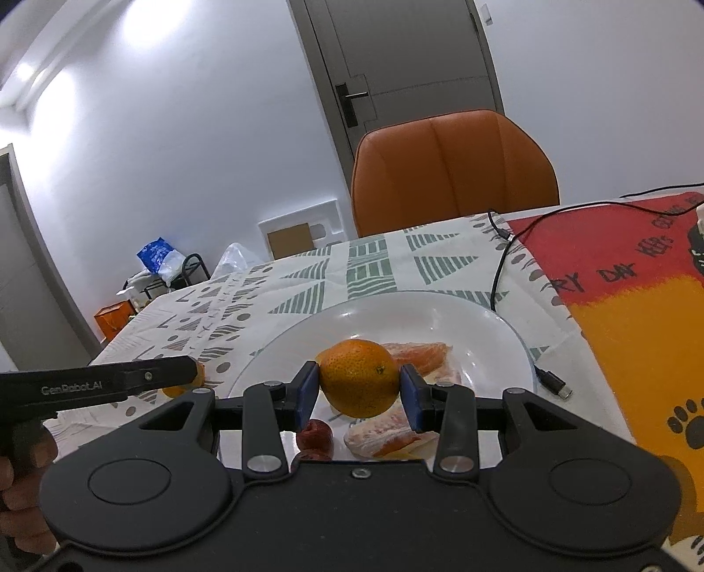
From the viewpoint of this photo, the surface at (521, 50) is 37.4 inches away.
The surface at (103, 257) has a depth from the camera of 75.3 inches.
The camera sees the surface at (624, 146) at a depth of 24.6 inches.
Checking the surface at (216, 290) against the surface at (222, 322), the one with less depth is the surface at (222, 322).
